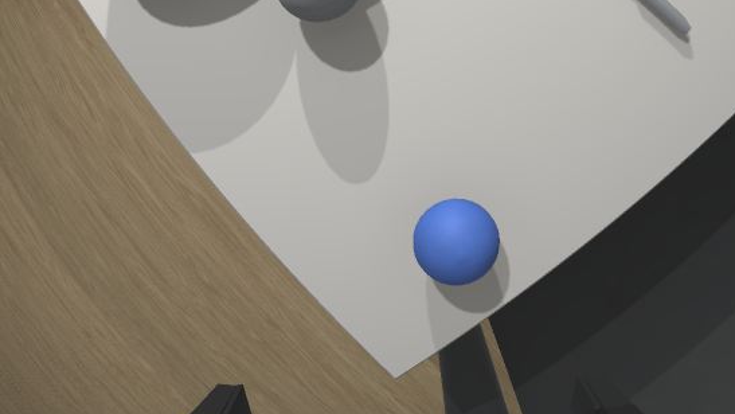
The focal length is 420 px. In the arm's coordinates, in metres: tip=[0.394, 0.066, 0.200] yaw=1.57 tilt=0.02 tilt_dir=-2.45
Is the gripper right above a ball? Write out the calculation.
Ball: at (456, 242)
Going straight down, the gripper lands at: (409, 261)
Offset right in the image ≈ 0.021 m
Offset up in the image ≈ 0.024 m
Image right, in the arm's axes = (cos(yaw), sin(yaw)) = (cos(1.57), sin(1.57)) = (0.001, 1.000)
Image up, in the arm's axes = (-sin(yaw), cos(yaw)) = (-1.000, 0.001)
Move = offset right × image right + offset up × image up = 0.021 × (0.001, 1.000) + 0.024 × (-1.000, 0.001) = (-0.024, 0.021) m
Goal = tip + move = (0.394, 0.066) + (-0.024, 0.021) = (0.370, 0.087) m
Distance to move = √((-0.024)² + 0.021²) = 0.032 m
Lined up (within 0.02 m)? 0.032 ≥ 0.02, so no
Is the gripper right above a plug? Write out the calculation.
Plug: at (659, 3)
Going straight down, the gripper lands at: (409, 261)
Offset right in the image ≈ 0.142 m
Offset up in the image ≈ 0.149 m
Image right, in the arm's axes = (cos(yaw), sin(yaw)) = (cos(1.57), sin(1.57)) = (0.001, 1.000)
Image up, in the arm's axes = (-sin(yaw), cos(yaw)) = (-1.000, 0.001)
Move = offset right × image right + offset up × image up = 0.142 × (0.001, 1.000) + 0.149 × (-1.000, 0.001) = (-0.149, 0.142) m
Goal = tip + move = (0.394, 0.066) + (-0.149, 0.142) = (0.245, 0.208) m
Distance to move = √((-0.149)² + 0.142²) = 0.206 m
Lined up (within 0.02 m)? 0.206 ≥ 0.02, so no
